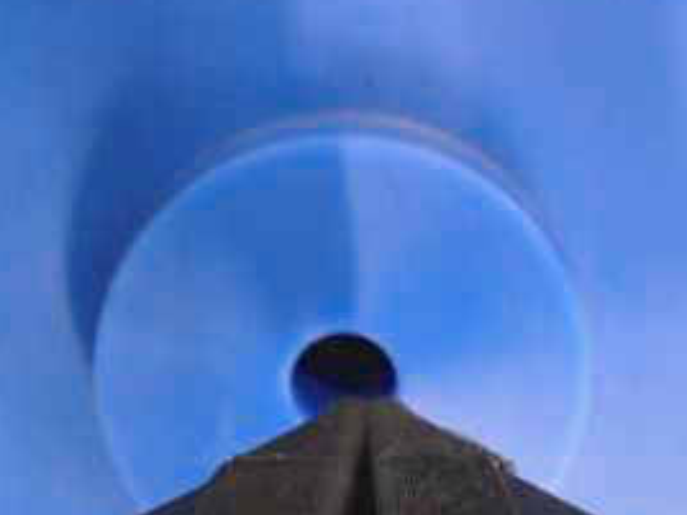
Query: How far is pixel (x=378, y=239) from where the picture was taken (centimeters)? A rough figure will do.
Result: 18
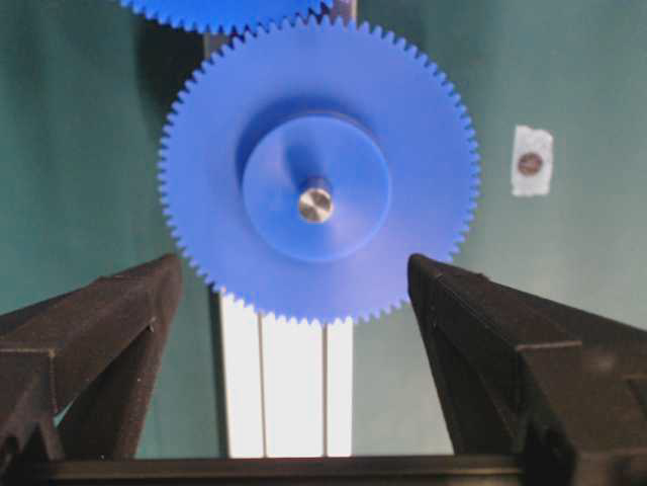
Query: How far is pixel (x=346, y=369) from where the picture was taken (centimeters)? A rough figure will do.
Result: 31
